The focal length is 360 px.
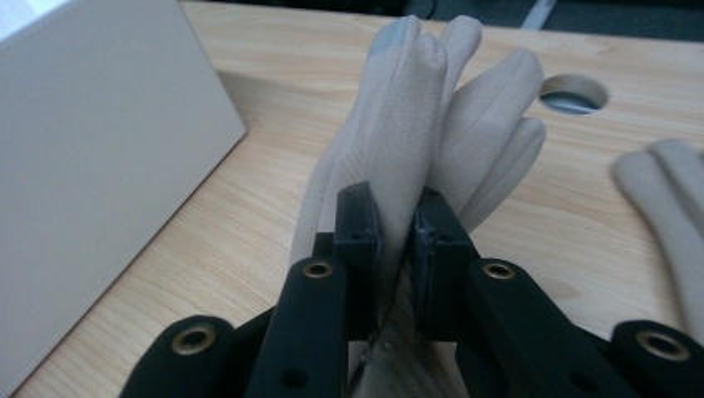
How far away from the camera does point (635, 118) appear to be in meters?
0.253

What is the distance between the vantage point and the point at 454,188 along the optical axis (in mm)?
123

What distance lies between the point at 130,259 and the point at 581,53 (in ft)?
1.280

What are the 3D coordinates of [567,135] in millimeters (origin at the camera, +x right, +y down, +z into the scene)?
(153, -45, 255)

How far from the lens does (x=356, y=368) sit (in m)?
0.091

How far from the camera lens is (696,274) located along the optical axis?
17.5cm

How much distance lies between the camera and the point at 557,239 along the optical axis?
8.26 inches

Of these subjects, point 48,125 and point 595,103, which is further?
point 595,103

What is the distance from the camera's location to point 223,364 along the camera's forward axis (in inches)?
2.07

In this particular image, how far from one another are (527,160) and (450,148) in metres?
0.034

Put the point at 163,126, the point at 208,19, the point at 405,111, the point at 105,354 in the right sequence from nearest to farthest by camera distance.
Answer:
the point at 405,111 < the point at 105,354 < the point at 163,126 < the point at 208,19

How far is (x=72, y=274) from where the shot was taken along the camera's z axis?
0.217m

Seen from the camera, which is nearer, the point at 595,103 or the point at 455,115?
the point at 455,115

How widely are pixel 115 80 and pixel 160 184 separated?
0.246ft

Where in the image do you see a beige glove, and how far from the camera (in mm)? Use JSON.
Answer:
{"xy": [415, 125], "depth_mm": 94}

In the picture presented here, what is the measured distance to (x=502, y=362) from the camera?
55mm

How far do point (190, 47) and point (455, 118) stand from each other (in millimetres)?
192

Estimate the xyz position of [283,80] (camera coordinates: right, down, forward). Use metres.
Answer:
(-0.067, -0.117, 0.355)
